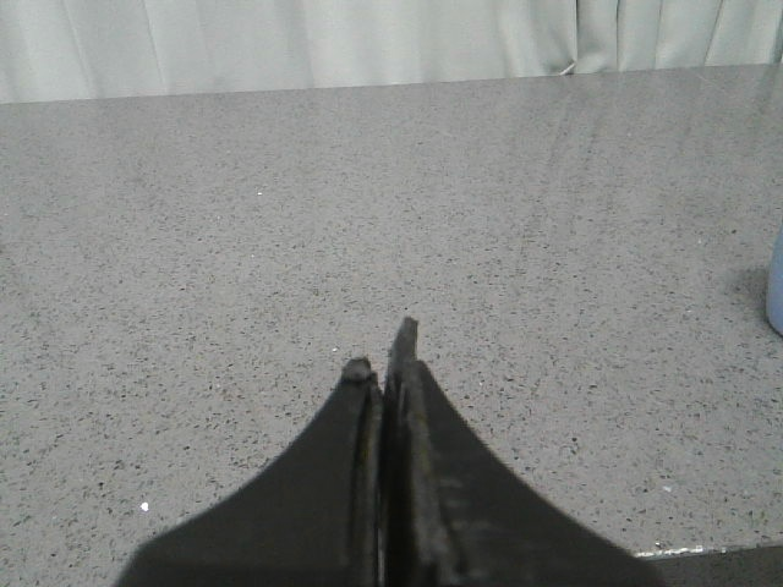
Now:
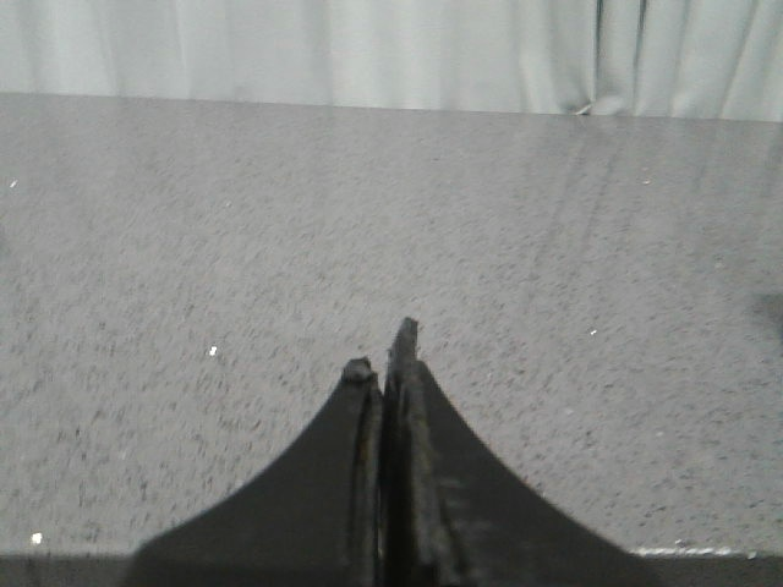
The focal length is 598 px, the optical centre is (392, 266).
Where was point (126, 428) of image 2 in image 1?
[145, 475]
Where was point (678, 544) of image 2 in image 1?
[657, 546]
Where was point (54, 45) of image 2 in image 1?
[26, 54]
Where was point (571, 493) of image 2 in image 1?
[559, 504]
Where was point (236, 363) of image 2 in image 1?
[241, 398]
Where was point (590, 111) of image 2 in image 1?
[573, 71]
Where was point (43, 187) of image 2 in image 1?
[36, 216]
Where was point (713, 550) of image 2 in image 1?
[689, 549]
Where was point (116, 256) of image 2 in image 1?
[116, 288]
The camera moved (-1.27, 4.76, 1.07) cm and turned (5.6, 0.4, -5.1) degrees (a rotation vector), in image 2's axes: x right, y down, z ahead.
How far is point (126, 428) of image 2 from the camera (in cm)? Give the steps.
Match in image 1: (145, 475)
Lens distortion: small
Without the rotation = (145, 475) rotated by (-5.6, -0.4, 5.1) degrees = (109, 519)
Parallax in y = 519 − 428 = 91 px
Pixels from centre = 519 − 266 = 253 px
Depth = (focal length × move down − pixels from centre × move ahead) ÷ parallax = (598 × 4.76 − 253 × 1.07) ÷ 91 = (2846.48 − 270.71) ÷ 91 = 2575.77 ÷ 91 = 28.3 cm
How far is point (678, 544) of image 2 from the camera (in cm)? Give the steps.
Match in image 1: (657, 546)
Lens distortion: small
Without the rotation = (657, 546) rotated by (-5.6, -0.4, 5.1) degrees = (637, 644)
Parallax in y = 644 − 544 = 100 px
Pixels from centre = 644 − 266 = 378 px
Depth = (focal length × move down − pixels from centre × move ahead) ÷ parallax = (598 × 4.76 − 378 × 1.07) ÷ 100 = (2846.48 − 404.46) ÷ 100 = 2442.02 ÷ 100 = 24.4 cm
